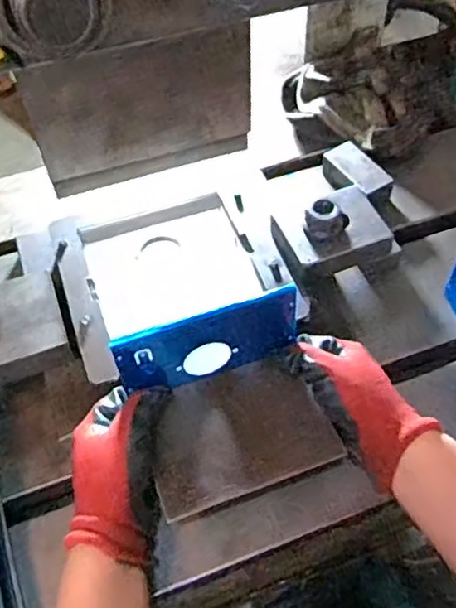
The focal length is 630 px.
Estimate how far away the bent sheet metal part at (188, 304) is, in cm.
55.3
